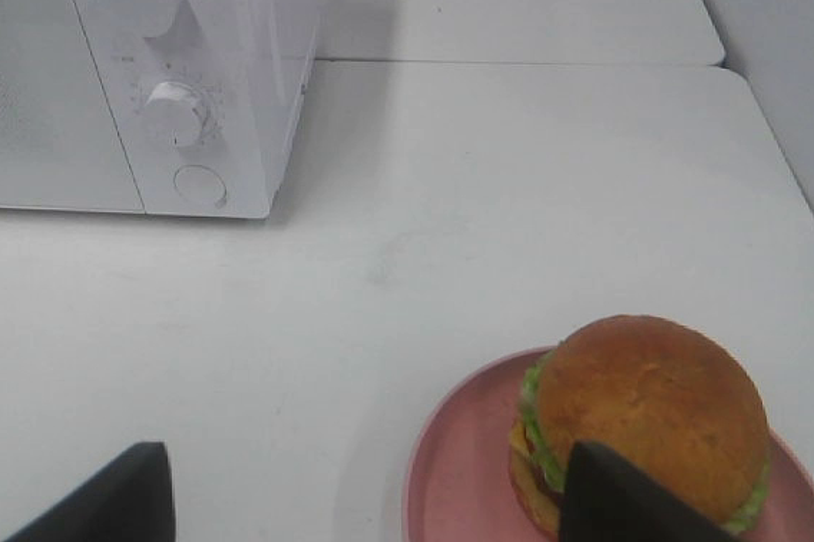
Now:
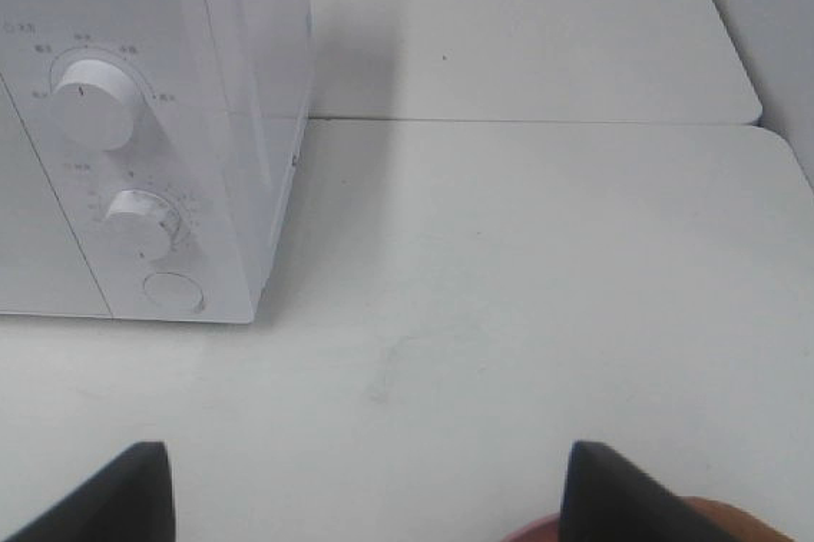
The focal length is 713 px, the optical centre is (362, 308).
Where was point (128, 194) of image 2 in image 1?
[165, 85]
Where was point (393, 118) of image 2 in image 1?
[392, 59]
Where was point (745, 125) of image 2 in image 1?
[710, 66]
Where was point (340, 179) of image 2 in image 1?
[344, 109]
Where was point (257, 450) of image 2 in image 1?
[272, 318]
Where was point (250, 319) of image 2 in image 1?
[265, 213]
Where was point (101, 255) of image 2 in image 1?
[138, 148]
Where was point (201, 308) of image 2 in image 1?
[223, 203]
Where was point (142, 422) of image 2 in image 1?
[172, 296]
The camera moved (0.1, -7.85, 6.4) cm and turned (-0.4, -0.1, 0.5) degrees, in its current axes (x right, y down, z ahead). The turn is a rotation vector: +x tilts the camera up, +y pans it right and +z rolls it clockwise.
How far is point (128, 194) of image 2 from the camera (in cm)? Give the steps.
Match in image 1: (165, 85)
Lens distortion: small
Without the rotation = (165, 85) rotated by (0.4, 0.1, -0.5) degrees = (164, 81)
Disparity in y = 81 − 194 = -113 px
Pixels from centre = 81 − 308 = -227 px
Depth = (focal length × move down − pixels from centre × move ahead) ÷ disparity = (713 × (-7.85) − (-227) × 6.4) ÷ (-113) = (-5597.05 − (-1452.8)) ÷ (-113) = -4144.25 ÷ (-113) = 36.7 cm
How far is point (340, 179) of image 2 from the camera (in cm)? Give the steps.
Match in image 1: (344, 109)
Lens distortion: small
Without the rotation = (344, 109) rotated by (0.4, 0.1, -0.5) degrees = (343, 104)
Disparity in y = 104 − 179 = -75 px
Pixels from centre = 104 − 308 = -204 px
Depth = (focal length × move down − pixels from centre × move ahead) ÷ disparity = (713 × (-7.85) − (-204) × 6.4) ÷ (-75) = (-5597.05 − (-1305.6)) ÷ (-75) = -4291.45 ÷ (-75) = 57.2 cm
